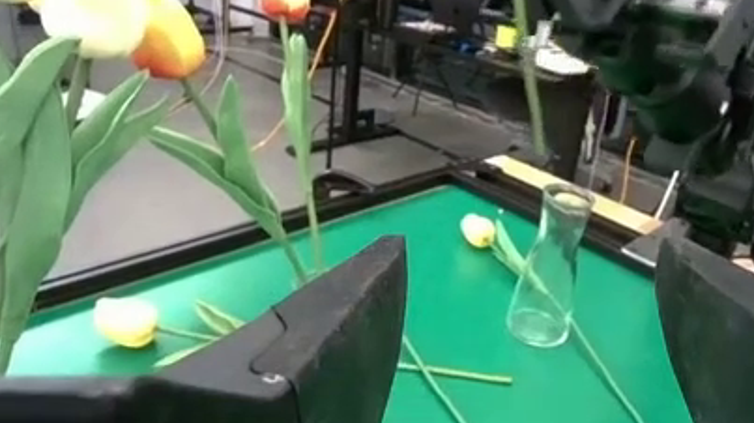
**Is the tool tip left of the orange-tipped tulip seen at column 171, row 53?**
no

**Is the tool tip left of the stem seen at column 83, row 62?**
no

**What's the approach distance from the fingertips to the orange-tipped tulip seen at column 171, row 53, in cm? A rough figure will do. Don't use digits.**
fifteen centimetres

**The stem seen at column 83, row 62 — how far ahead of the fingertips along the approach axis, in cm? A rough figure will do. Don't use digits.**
twelve centimetres

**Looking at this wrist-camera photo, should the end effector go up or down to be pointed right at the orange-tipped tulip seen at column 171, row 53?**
up

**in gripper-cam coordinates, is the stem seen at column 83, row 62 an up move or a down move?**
up

